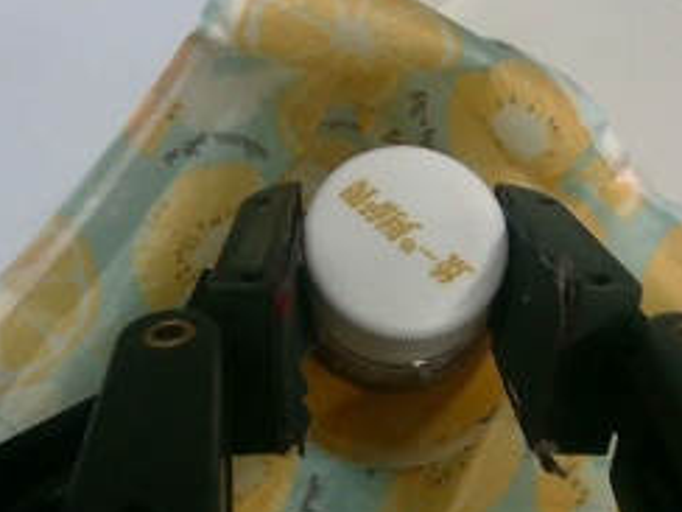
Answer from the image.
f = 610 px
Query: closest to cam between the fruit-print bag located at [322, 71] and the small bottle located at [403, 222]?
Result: the small bottle
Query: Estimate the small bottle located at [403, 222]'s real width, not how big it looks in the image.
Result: 2.7cm
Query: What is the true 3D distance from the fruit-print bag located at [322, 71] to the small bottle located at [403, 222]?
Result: 6.4cm
